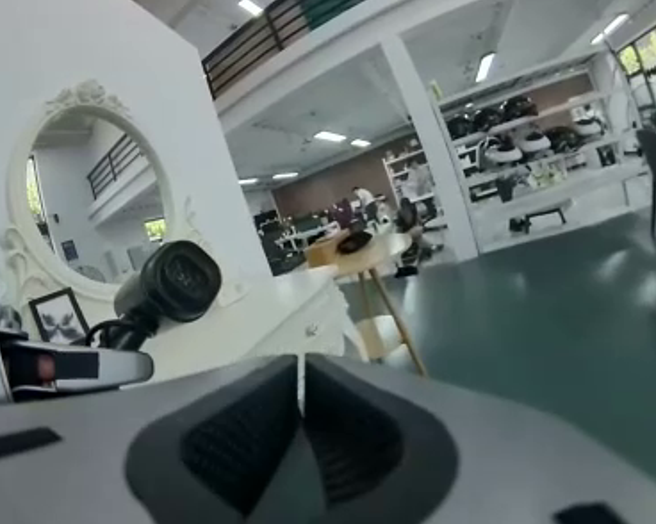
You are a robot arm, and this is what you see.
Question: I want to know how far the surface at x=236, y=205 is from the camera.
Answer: 1.19 metres

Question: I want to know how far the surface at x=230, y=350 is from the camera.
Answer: 0.54 metres

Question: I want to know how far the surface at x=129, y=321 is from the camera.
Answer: 0.21 metres

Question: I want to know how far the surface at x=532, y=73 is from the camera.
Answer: 2.04 metres

